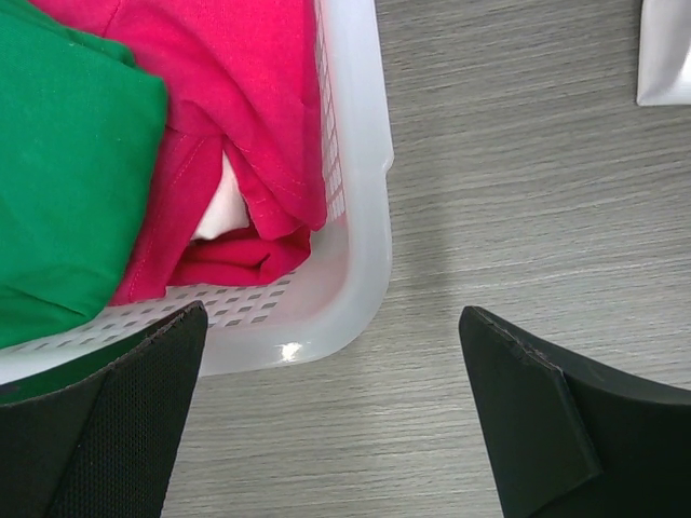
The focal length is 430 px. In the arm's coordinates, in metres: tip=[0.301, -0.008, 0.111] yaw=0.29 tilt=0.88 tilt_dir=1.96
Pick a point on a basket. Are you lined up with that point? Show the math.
Basket: pixel (298, 318)
Going straight down, the gripper lands at: (337, 313)
Gap right in the image ≈ -0.013 m
Gap up in the image ≈ -0.001 m
Image right, in the arm's axes = (cos(yaw), sin(yaw)) = (cos(0.29), sin(0.29)) = (0.958, 0.286)
Image up, in the arm's axes = (-sin(yaw), cos(yaw)) = (-0.286, 0.958)
Move = gap right × image right + gap up × image up = -0.013 × (0.958, 0.286) + (-0.001) × (-0.286, 0.958) = (-0.012, -0.005) m
Goal = tip + move = (0.301, -0.008) + (-0.012, -0.005) = (0.289, -0.013) m
Distance to move = √((-0.012)² + (-0.005)²) = 0.013 m
Lined up (within 0.02 m)? 0.013 < 0.02, so yes
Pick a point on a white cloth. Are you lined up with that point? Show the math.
White cloth: pixel (227, 213)
Going straight down, the gripper lands at: (337, 313)
Gap right in the image ≈ -0.058 m
Gap up in the image ≈ 0.041 m
Image right, in the arm's axes = (cos(yaw), sin(yaw)) = (cos(0.29), sin(0.29)) = (0.958, 0.286)
Image up, in the arm's axes = (-sin(yaw), cos(yaw)) = (-0.286, 0.958)
Move = gap right × image right + gap up × image up = -0.058 × (0.958, 0.286) + 0.041 × (-0.286, 0.958) = (-0.067, 0.023) m
Goal = tip + move = (0.301, -0.008) + (-0.067, 0.023) = (0.234, 0.015) m
Distance to move = √((-0.067)² + 0.023²) = 0.071 m
Lined up (within 0.02 m)? 0.071 ≥ 0.02, so no
